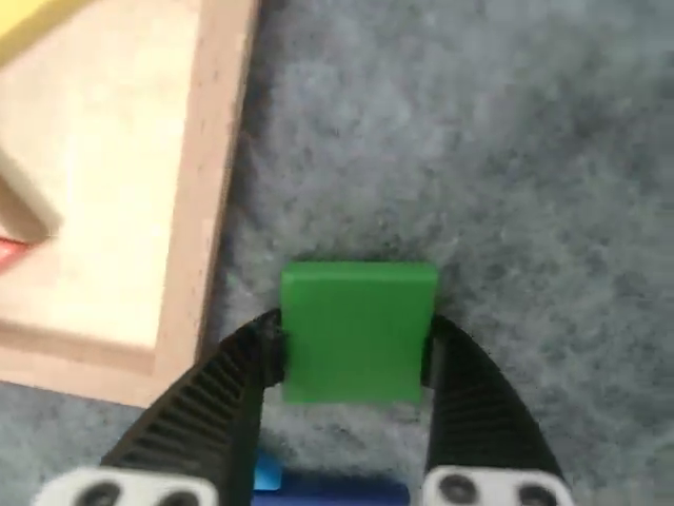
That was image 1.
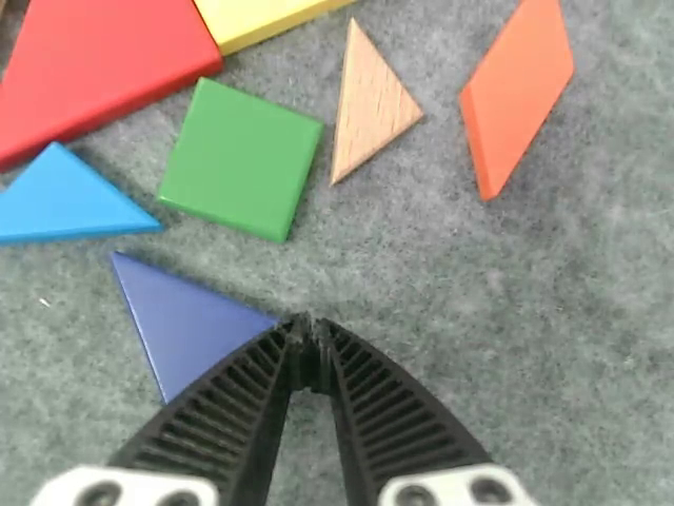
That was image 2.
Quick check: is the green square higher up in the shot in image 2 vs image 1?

yes

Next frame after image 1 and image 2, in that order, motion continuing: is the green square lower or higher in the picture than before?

higher

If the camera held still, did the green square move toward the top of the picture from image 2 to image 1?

no

